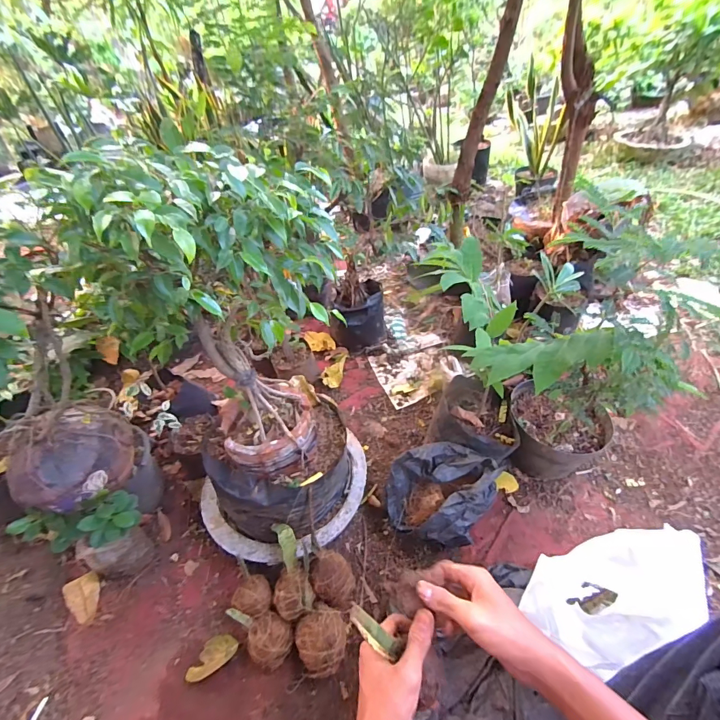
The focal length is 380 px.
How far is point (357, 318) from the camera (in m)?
1.190
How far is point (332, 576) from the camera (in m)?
0.703
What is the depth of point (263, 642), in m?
0.665
